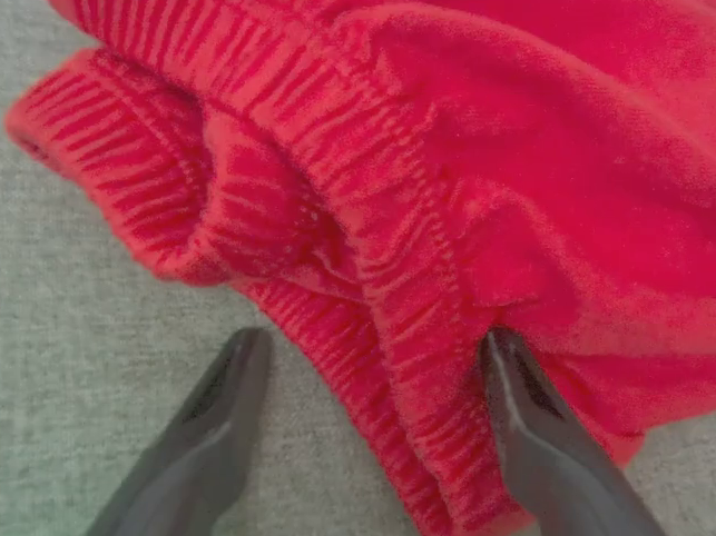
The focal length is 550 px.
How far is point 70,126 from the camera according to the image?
9.1cm

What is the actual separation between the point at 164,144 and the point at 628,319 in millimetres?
86

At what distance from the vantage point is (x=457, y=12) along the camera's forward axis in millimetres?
91

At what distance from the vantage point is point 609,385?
0.105 metres

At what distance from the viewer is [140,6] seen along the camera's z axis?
0.298 ft

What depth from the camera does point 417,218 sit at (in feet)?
0.305

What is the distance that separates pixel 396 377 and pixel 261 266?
30 millimetres

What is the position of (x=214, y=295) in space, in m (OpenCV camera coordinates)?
(-0.026, 0.005, 0.103)

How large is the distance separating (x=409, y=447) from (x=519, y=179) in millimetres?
52

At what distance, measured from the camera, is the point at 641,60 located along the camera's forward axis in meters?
0.106

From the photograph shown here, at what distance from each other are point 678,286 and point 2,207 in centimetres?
12.6

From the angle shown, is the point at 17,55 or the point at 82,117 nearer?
the point at 82,117

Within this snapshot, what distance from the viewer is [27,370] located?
9.2 cm

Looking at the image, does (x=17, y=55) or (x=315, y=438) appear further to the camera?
(x=17, y=55)

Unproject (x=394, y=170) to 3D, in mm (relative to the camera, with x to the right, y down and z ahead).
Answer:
(6, -16, 91)

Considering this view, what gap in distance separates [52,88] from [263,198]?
39mm

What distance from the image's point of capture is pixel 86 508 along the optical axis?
8.5 centimetres

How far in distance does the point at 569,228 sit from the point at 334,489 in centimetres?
6.4

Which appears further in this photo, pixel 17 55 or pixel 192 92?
pixel 17 55

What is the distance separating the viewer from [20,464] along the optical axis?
0.086 metres

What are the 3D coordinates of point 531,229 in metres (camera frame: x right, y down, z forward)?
(0.031, -0.007, 0.098)
